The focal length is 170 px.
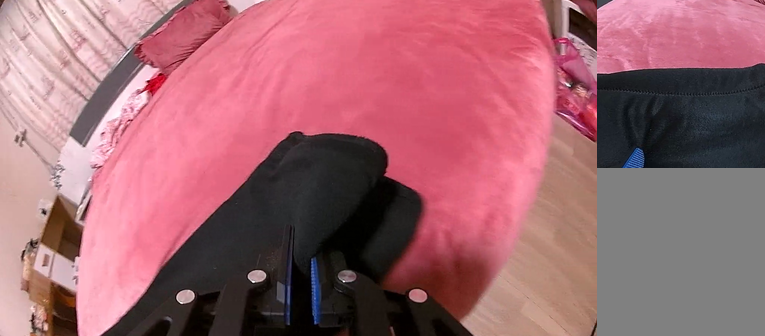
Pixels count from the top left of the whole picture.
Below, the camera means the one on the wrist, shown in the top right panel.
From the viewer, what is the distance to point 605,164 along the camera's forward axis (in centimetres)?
9.6

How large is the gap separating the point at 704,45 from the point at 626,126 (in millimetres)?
183

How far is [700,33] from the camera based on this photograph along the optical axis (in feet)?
0.979

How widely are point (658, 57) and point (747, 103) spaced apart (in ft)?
0.412

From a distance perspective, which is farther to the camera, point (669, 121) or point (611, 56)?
point (611, 56)

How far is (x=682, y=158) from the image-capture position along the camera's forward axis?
108 millimetres

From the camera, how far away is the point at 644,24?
0.976ft

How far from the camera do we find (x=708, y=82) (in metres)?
0.161

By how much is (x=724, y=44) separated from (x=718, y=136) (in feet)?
0.647

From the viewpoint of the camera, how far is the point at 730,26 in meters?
0.366

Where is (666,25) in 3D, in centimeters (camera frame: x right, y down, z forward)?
(-3.0, -11.1, 30.4)

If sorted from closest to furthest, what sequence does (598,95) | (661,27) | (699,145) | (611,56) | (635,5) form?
(699,145), (598,95), (611,56), (661,27), (635,5)

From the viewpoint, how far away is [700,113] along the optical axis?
130 mm

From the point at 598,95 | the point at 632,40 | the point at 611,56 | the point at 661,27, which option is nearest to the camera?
the point at 598,95

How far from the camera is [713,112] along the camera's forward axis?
133mm

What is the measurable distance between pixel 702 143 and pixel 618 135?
0.206 ft

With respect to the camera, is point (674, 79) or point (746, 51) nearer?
point (674, 79)

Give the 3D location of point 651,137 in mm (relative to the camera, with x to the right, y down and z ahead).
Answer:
(-23, 39, 118)

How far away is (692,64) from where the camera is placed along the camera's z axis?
0.213 m

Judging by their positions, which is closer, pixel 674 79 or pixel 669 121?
pixel 669 121

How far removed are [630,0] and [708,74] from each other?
1.351ft

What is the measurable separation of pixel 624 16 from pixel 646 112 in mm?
279

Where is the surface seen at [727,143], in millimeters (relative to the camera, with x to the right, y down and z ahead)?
(34, 45, 117)
